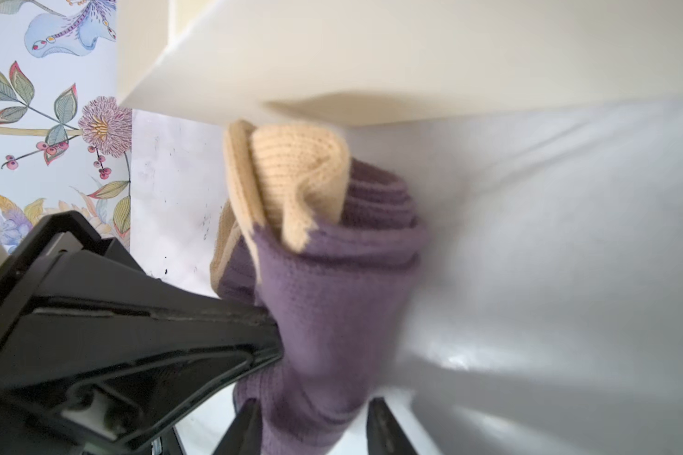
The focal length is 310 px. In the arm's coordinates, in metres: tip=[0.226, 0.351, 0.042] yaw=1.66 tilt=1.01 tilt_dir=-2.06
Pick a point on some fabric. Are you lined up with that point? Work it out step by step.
Fabric: pixel (308, 395)
Where the gripper would land if lowered vertically: (322, 411)
Error right in the image ≈ -0.003 m
Error up in the image ≈ 0.005 m
Image right, in the arm's axes = (cos(yaw), sin(yaw)) = (cos(1.66), sin(1.66)) = (-0.089, 0.996)
Image up, in the arm's axes = (-sin(yaw), cos(yaw)) = (-0.996, -0.089)
Move = error right * image right + error up * image up = -0.003 * (-0.089, 0.996) + 0.005 * (-0.996, -0.089) = (-0.005, -0.003) m
Goal = tip + move = (0.226, 0.351) + (-0.005, -0.003) = (0.221, 0.348) m
Length of the move = sqrt((-0.005)^2 + (-0.003)^2) = 0.006 m
Lined up (within 0.02 m)? 0.006 < 0.02, so yes
